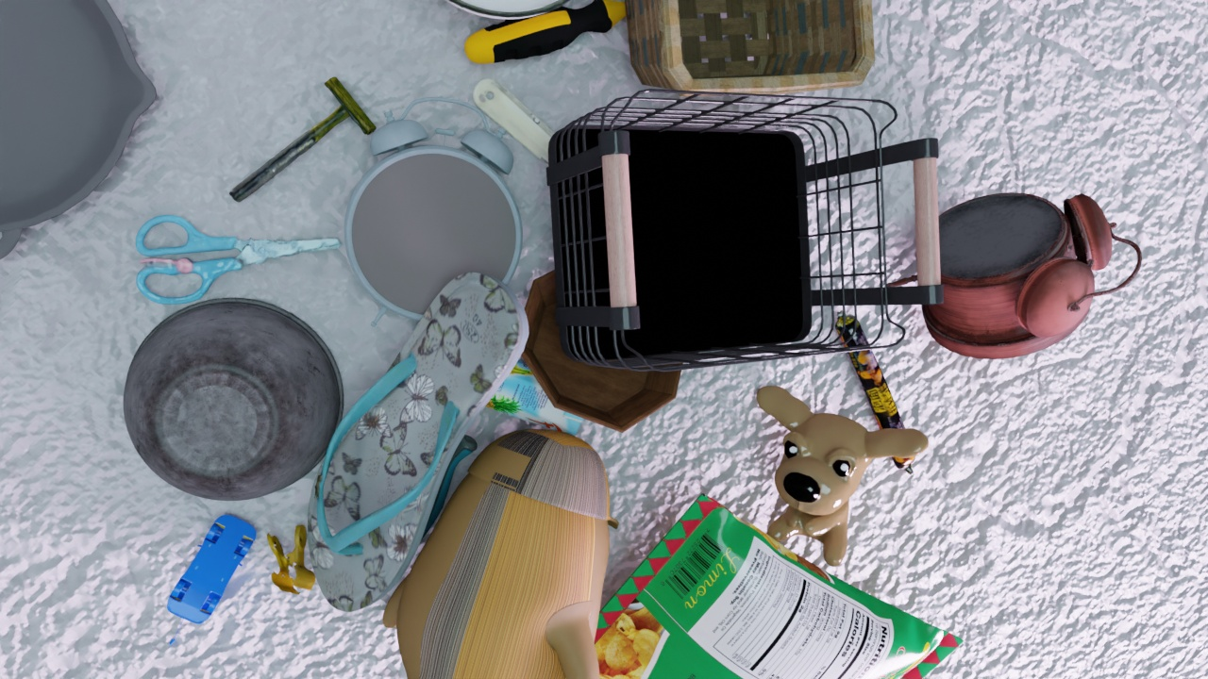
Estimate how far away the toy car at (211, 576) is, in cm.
62.6
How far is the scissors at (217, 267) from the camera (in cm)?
59.6
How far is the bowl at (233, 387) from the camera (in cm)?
58.2
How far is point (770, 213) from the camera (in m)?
0.505
